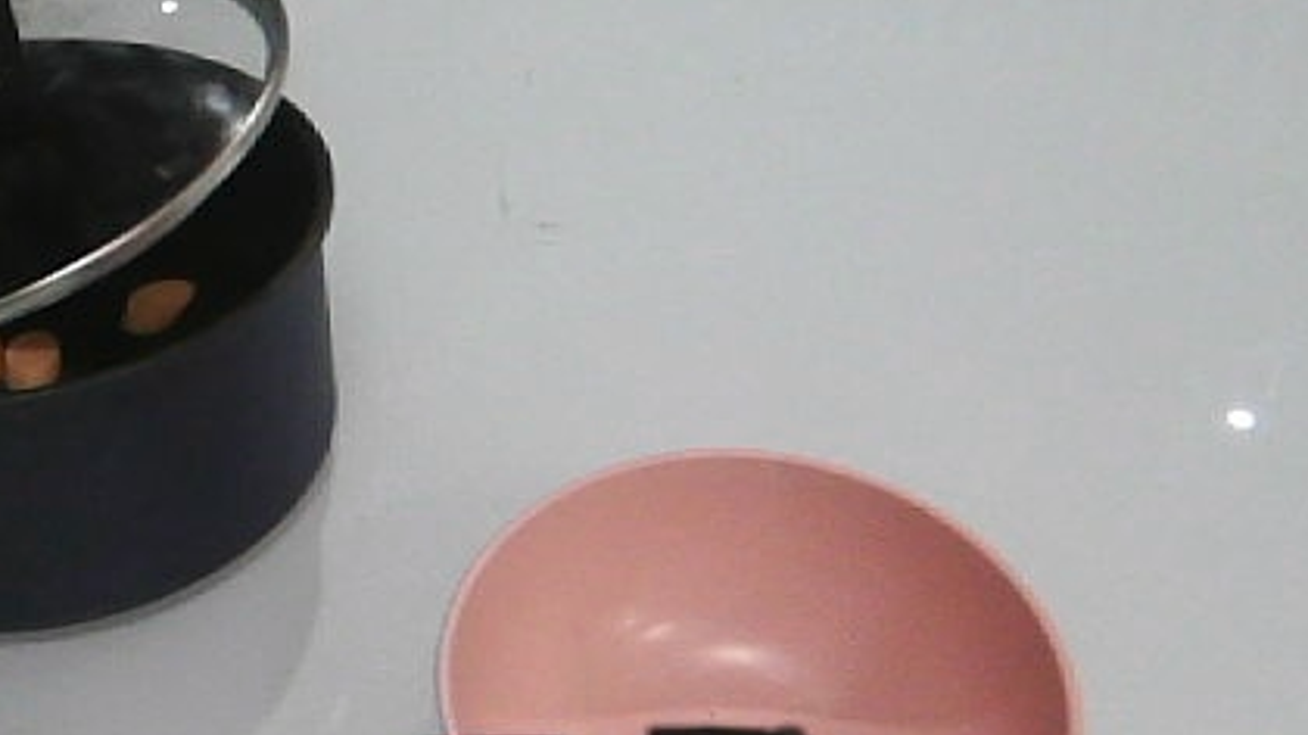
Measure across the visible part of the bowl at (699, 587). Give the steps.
True size ≈ 13.5 cm
Edge pixels: (458, 589), (1077, 732)
Apparent size = √((1077 − 458)² + (732 − 589)²) = 635 px
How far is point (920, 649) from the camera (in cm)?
37.2
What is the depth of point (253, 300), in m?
0.37
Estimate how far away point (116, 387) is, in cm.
35.2
